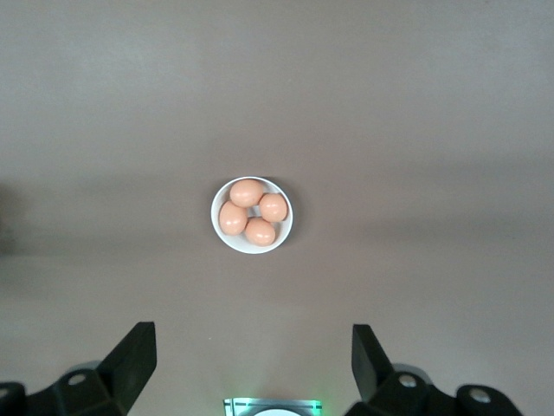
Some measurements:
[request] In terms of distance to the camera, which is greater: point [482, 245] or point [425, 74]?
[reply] point [482, 245]
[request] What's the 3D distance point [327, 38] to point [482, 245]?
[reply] 0.393 m
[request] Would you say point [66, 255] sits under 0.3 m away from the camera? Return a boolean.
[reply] false
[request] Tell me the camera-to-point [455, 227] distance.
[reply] 0.520 m
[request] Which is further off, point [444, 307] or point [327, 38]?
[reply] point [444, 307]
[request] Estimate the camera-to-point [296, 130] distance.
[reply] 0.489 m
